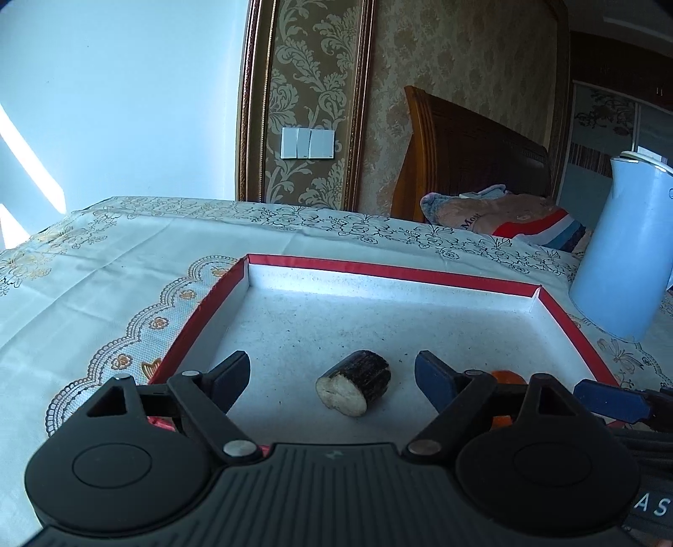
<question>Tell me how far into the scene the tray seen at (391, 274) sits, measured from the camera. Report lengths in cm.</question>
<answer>29.1</answer>
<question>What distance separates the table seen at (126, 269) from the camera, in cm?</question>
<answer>30.5</answer>
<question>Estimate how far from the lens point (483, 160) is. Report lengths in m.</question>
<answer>1.293</answer>
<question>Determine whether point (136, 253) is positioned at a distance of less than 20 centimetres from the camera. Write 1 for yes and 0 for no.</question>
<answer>0</answer>
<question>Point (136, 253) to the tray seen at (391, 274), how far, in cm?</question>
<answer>30.8</answer>
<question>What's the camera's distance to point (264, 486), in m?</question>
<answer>0.048</answer>
